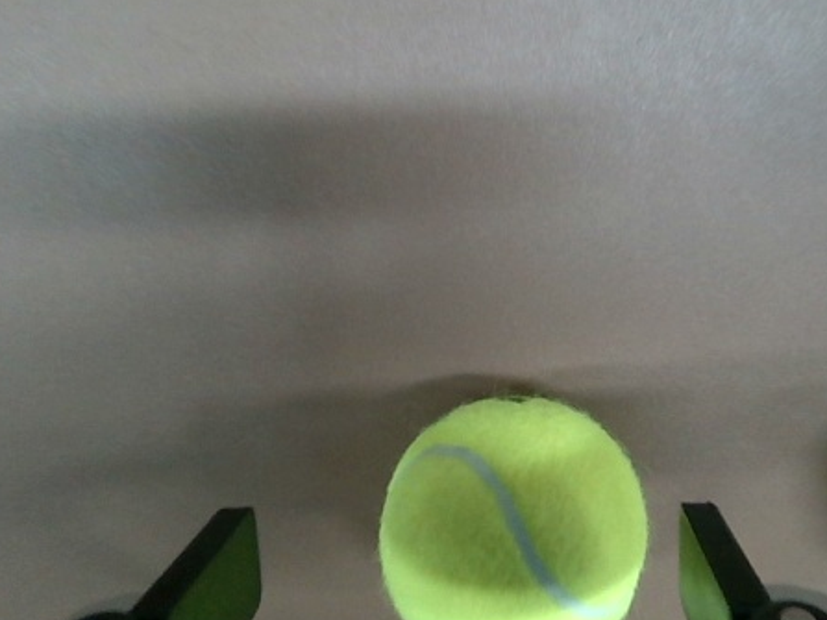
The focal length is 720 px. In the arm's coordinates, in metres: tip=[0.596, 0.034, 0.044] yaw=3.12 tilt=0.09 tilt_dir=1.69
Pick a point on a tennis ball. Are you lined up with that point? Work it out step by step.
Tennis ball: pixel (513, 559)
Spot straight below the gripper: (470, 520)
Error right in the image ~ 0.009 m
Error up in the image ~ -0.001 m
Image right, in the arm's axes = (cos(yaw), sin(yaw)) = (cos(3.12), sin(3.12)) = (-1.000, 0.022)
Image up, in the arm's axes = (-sin(yaw), cos(yaw)) = (-0.022, -1.000)
Move = error right * image right + error up * image up = 0.009 * (-1.000, 0.022) + (-0.001) * (-0.022, -1.000) = (-0.009, 0.001) m
New position = tip + move = (0.596, 0.034) + (-0.009, 0.001) = (0.587, 0.035) m
Length of the move = sqrt((-0.009)**2 + 0.001**2) = 0.009 m
Lined up (within 0.02 m)? 0.009 < 0.02, so yes
